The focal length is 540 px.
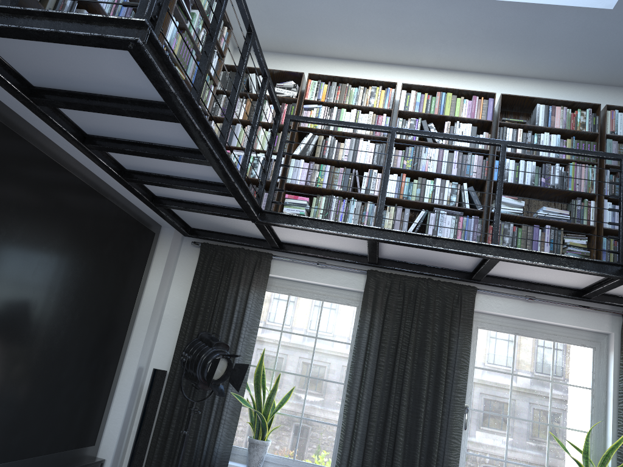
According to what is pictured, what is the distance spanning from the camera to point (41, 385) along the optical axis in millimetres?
3460

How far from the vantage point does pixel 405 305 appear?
4571 millimetres

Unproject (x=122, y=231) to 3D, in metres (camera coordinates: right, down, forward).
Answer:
(-1.47, 0.16, 4.19)

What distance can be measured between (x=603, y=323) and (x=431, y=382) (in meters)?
1.52

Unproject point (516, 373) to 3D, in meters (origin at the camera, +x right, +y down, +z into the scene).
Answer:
(1.73, 1.37, 4.55)

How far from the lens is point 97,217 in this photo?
3.82 metres

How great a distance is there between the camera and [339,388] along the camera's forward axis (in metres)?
4.67

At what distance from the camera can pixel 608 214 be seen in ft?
14.7

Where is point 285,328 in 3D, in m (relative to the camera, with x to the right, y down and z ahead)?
(-0.24, 1.06, 4.88)

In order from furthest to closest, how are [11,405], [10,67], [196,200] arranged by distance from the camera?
[196,200], [11,405], [10,67]

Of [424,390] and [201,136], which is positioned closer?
[201,136]

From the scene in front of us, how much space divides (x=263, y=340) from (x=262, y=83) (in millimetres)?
2335

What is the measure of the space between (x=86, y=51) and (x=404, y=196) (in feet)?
10.1

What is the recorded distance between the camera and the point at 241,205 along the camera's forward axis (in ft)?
12.3

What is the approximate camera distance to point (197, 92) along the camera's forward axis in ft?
8.61

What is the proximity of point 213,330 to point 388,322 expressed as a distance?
150 cm

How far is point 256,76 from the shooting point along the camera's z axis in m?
5.29

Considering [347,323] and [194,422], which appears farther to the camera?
[347,323]

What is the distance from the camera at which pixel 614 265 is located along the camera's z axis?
370 cm

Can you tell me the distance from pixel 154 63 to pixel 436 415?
3457 mm

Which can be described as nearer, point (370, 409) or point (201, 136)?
point (201, 136)

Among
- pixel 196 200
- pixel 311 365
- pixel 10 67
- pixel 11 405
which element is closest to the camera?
pixel 10 67

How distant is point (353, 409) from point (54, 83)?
10.7 feet
